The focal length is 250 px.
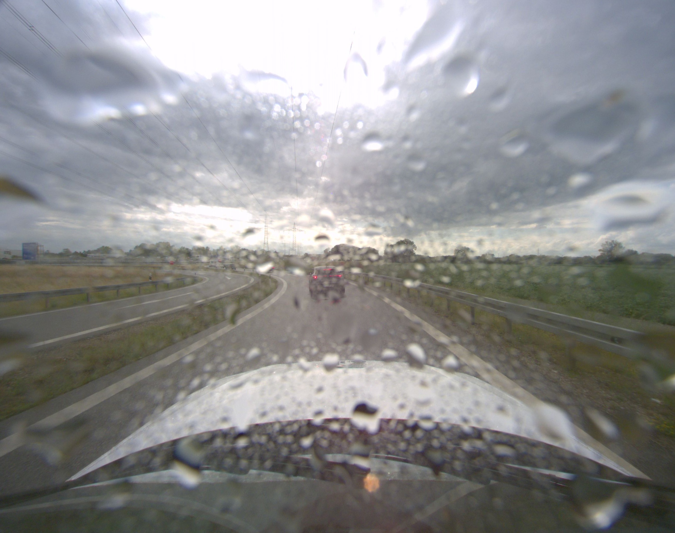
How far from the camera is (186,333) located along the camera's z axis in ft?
19.9

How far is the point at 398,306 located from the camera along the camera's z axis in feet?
28.6

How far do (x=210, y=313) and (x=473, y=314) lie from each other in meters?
8.55

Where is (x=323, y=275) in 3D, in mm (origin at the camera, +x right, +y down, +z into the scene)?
(-900, 475, 11970)

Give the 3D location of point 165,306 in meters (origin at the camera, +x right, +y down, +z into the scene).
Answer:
(-6.85, 1.60, 9.80)

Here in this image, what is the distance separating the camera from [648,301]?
14867mm

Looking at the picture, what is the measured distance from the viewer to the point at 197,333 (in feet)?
20.7

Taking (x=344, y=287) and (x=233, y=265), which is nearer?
(x=344, y=287)

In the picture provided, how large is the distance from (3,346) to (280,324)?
17.3ft

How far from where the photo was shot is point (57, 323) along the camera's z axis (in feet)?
24.1

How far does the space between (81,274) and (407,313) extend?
47.0 m

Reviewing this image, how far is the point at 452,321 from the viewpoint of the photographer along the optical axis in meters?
6.36

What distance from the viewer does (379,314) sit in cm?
754

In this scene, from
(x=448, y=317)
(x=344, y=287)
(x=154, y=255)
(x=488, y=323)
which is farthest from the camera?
(x=154, y=255)

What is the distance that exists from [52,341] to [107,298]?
42.1 feet

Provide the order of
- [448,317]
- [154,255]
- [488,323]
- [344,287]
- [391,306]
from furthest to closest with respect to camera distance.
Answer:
[154,255], [344,287], [391,306], [448,317], [488,323]

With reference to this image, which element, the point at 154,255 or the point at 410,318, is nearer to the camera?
the point at 410,318

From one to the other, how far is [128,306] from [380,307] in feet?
34.9

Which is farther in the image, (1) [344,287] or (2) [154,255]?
(2) [154,255]

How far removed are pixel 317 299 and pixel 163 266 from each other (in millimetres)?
48127

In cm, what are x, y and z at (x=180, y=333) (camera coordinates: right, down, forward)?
(-383, 160, 599)

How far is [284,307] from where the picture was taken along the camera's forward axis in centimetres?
986

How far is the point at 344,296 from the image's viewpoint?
12.0 m
